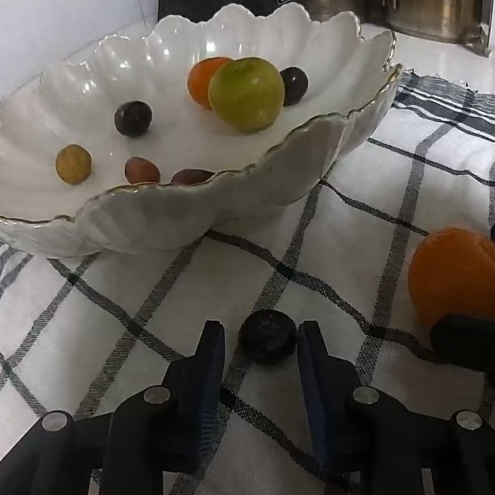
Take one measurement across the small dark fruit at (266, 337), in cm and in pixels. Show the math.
True size ≈ 2.2 cm
Opposite edges: (264, 366), (270, 308)
Apparent size = √((270 - 264)² + (366 - 308)²) = 58 px
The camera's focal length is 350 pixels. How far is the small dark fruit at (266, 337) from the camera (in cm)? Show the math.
Distance = focal length · true size / apparent size = 350 · 2.2 / 58 = 13.3 cm
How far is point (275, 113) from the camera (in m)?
0.209
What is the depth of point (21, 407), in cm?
11.9
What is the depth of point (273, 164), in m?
0.107
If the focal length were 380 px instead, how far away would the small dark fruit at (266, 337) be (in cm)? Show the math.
Distance = focal length · true size / apparent size = 380 · 2.2 / 58 = 14.4 cm
